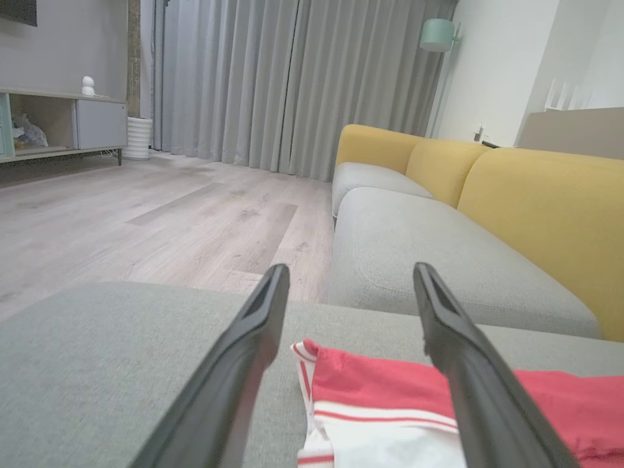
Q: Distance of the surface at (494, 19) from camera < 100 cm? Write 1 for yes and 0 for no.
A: 0
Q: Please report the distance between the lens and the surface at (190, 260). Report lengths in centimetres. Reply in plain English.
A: Looks like 131 cm.
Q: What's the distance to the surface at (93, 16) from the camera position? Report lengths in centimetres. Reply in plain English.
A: 257 cm or so.
